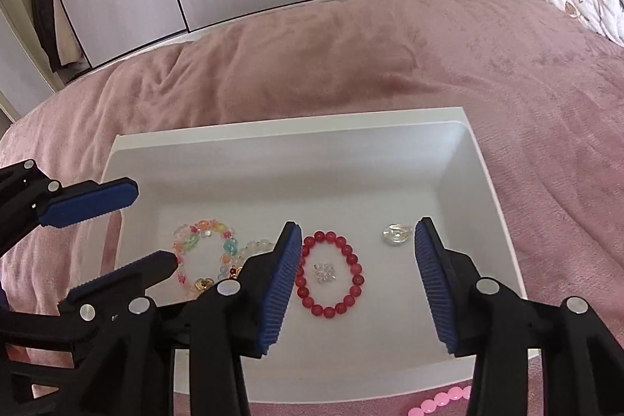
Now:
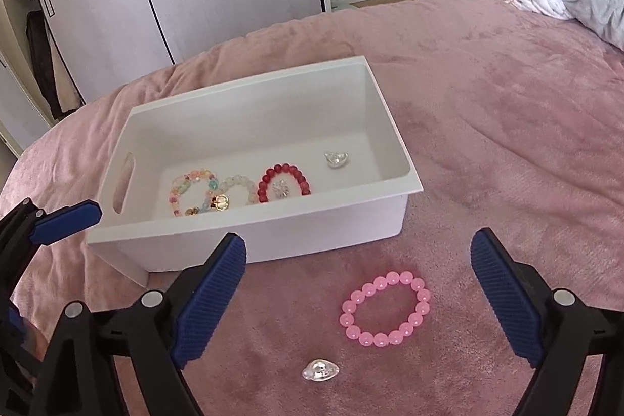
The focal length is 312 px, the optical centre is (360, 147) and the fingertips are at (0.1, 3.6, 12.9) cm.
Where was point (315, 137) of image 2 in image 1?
[370, 195]
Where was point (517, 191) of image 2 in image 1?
[586, 283]
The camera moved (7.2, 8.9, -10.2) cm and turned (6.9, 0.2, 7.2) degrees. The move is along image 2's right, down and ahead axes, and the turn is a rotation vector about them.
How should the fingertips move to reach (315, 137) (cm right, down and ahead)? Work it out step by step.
In image 1: (370, 195)
Lens distortion: small
Corrected for the turn = (370, 195) rotated by (-6.9, -0.2, -7.2) degrees = (378, 233)
Parallax in y = 233 - 137 = 96 px
Pixels from centre = 233 - 147 = 86 px
Depth = (focal length * move down - pixels from centre * move ahead) / parallax = (312 * 8.9 - 86 * (-10.2)) / 96 = (2776.8 - (-877.2)) / 96 = 3654 / 96 = 38.1 cm
Right of the camera = (x - centre x) * depth / focal length = (315 - 360) * 38.1 / 312 = -5.5 cm
Down from the camera = (y - centre y) * depth / focal length = (137 - 147) * 38.1 / 312 = -1.2 cm
Offset = (right, down, depth) - fingertips = (-5.5, -1.2, 38.1) - (0.1, 3.6, 12.9) = (-5.6, -4.8, 25.2) cm
If I closed now, would that point be between the fingertips? no
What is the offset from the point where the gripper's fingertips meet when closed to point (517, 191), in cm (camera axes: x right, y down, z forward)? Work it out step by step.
In image 1: (586, 283)
Lens distortion: too large to triangulate
Estimated depth ~ 31.8 cm
Right of the camera ~ 17.8 cm
Down from the camera ~ 5.0 cm
Offset = (right, down, depth) - fingertips = (17.8, 5.0, 31.8) - (0.1, 3.6, 12.9) = (17.7, 1.4, 18.9) cm
If I closed now, would that point be between the fingertips? no
